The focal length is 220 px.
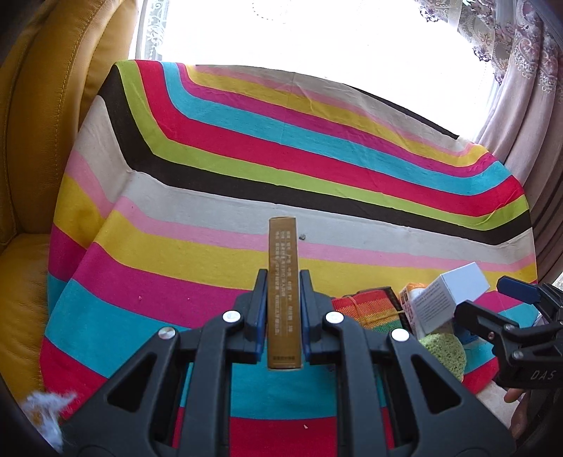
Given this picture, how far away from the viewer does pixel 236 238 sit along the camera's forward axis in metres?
0.22

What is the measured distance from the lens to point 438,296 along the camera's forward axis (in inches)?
5.00

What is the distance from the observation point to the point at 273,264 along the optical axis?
102mm

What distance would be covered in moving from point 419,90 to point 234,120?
0.52m

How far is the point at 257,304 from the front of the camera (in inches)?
3.32

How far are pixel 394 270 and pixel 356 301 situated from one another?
4.18 inches

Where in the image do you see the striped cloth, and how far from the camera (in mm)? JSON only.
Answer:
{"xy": [211, 183], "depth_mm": 274}

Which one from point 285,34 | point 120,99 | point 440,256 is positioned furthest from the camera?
point 285,34

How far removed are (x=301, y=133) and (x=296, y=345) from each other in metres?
0.38

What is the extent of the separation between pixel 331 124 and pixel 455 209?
1.148ft

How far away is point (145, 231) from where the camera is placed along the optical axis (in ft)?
0.63

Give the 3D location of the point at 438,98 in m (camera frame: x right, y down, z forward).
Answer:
(0.458, -0.361, 0.444)

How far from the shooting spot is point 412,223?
0.31 m

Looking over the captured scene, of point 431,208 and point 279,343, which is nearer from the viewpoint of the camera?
point 279,343

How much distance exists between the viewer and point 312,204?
0.29m

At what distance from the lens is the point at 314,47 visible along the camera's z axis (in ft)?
1.28

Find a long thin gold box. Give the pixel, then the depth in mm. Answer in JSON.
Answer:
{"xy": [283, 267], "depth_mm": 101}

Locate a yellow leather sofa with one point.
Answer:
[39,141]

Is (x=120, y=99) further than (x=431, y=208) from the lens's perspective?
No

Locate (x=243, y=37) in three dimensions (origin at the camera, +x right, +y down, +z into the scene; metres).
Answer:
(-0.092, -0.416, 0.356)
